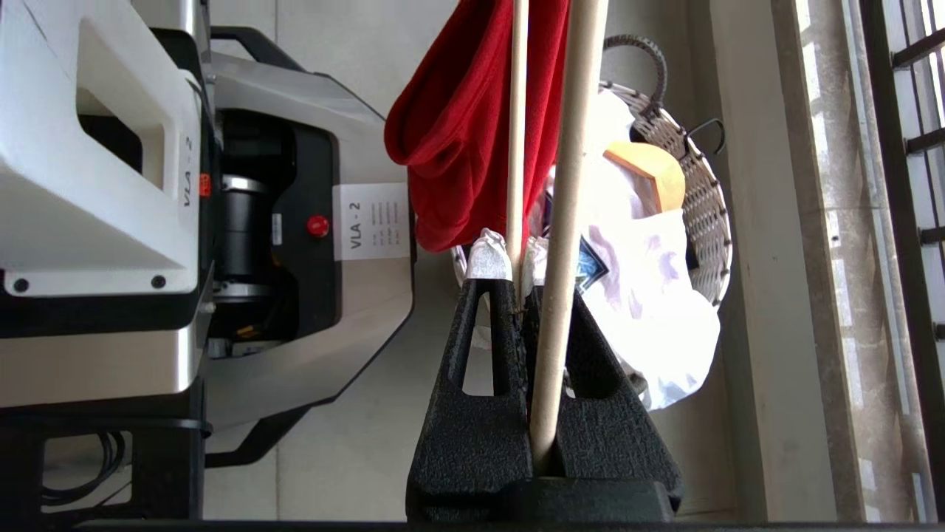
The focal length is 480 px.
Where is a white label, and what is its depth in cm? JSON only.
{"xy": [372, 207], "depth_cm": 64.5}
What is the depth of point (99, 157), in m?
0.26
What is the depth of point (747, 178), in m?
0.89
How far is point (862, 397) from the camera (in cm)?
68.3
